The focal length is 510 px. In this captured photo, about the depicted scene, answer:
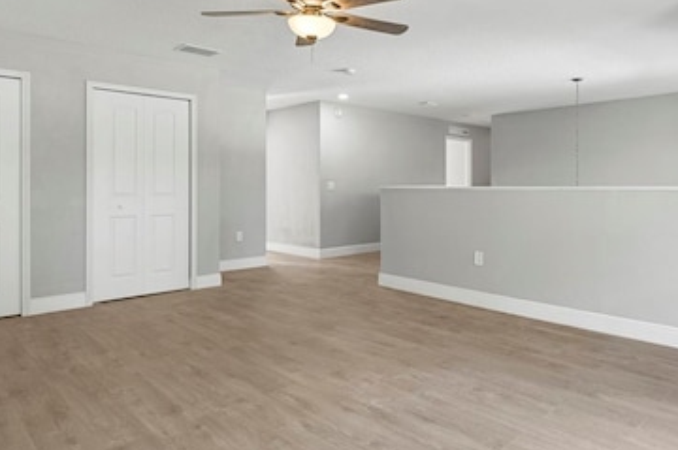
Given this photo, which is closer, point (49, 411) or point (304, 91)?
point (49, 411)

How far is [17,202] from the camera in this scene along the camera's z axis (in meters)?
4.96

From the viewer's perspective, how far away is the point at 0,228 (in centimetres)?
490

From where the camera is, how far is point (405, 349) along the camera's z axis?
3.66m

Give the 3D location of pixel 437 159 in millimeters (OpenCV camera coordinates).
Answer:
(2033, -1347, 9886)

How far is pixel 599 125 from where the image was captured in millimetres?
7694

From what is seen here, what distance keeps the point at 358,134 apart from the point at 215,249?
356 centimetres

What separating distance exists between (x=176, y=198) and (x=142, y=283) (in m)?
0.94

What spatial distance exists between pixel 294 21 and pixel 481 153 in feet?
28.4

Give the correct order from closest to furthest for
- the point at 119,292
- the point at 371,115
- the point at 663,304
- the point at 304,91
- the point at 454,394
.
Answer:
the point at 454,394 → the point at 663,304 → the point at 119,292 → the point at 304,91 → the point at 371,115

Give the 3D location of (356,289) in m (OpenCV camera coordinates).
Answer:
(0.25, 0.70, 5.84)

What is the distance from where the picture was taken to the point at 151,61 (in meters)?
5.58

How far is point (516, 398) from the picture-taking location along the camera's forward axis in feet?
8.98

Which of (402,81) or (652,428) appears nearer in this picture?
(652,428)

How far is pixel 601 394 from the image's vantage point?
2.70m

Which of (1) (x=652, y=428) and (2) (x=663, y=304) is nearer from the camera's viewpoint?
(1) (x=652, y=428)

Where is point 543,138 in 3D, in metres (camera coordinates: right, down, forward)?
(3.69, -1.57, 8.53)

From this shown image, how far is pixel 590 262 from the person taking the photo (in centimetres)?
390

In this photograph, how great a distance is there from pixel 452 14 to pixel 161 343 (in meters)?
3.36

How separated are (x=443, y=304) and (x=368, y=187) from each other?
4.25 meters

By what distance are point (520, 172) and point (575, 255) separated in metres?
5.32

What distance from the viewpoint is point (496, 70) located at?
18.7 feet

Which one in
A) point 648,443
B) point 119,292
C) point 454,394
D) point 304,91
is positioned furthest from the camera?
point 304,91
